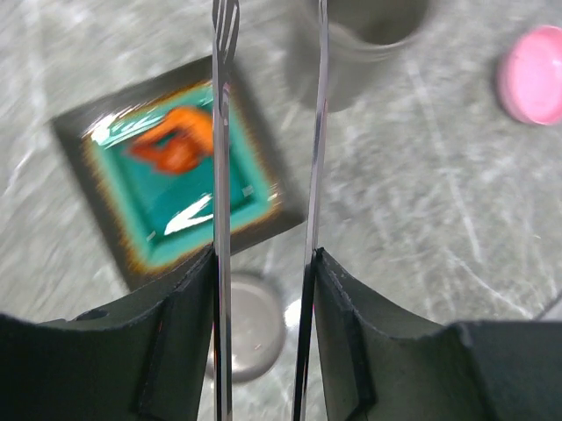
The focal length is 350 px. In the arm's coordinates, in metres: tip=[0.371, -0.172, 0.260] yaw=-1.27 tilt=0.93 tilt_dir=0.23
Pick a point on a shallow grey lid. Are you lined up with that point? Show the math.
Shallow grey lid: at (258, 326)
Where the gripper would land if lowered vertically: (255, 239)
Error right in the picture ~ 0.005 m
Error up in the picture ~ -0.098 m
Picture right, in the arm's axes = (cos(yaw), sin(yaw)) = (cos(-1.27), sin(-1.27)) = (0.296, -0.955)
Picture up, in the arm's axes = (-sin(yaw), cos(yaw)) = (0.955, 0.296)
Move = error right * picture right + error up * picture up = 0.005 * (0.296, -0.955) + (-0.098) * (0.955, 0.296) = (-0.092, -0.034) m
Target = tip + move = (0.371, -0.172) + (-0.092, -0.034) = (0.279, -0.206) m
Length of the move = sqrt((-0.092)**2 + (-0.034)**2) = 0.098 m
Lined up (within 0.02 m)? 0.098 >= 0.02, so no
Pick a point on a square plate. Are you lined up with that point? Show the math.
Square plate: at (153, 214)
Where the gripper would land if lowered vertically: (255, 239)
Error right in the picture ~ -0.111 m
Error up in the picture ~ 0.026 m
Picture right, in the arm's axes = (cos(yaw), sin(yaw)) = (cos(-1.27), sin(-1.27)) = (0.296, -0.955)
Picture up, in the arm's axes = (-sin(yaw), cos(yaw)) = (0.955, 0.296)
Move = error right * picture right + error up * picture up = -0.111 * (0.296, -0.955) + 0.026 * (0.955, 0.296) = (-0.008, 0.114) m
Target = tip + move = (0.371, -0.172) + (-0.008, 0.114) = (0.363, -0.058) m
Length of the move = sqrt((-0.008)**2 + 0.114**2) = 0.114 m
Lined up (within 0.02 m)? 0.114 >= 0.02, so no
